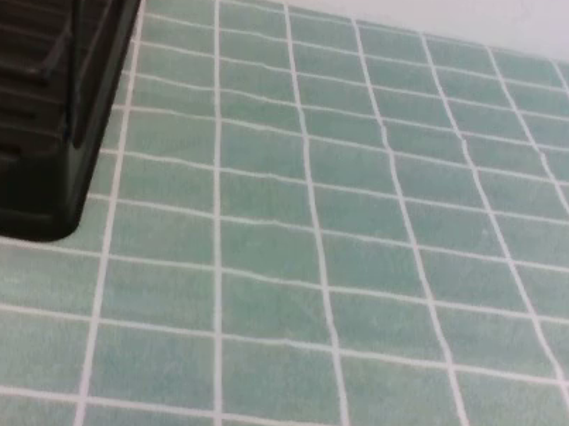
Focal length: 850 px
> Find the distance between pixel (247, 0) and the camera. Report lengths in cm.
51.0 cm
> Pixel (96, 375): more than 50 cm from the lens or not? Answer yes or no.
No
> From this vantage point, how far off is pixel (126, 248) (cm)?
31.8 cm
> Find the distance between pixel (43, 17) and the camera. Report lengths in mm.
434 mm
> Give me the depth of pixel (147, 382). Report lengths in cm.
27.2 cm
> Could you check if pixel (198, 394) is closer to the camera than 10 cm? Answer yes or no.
No
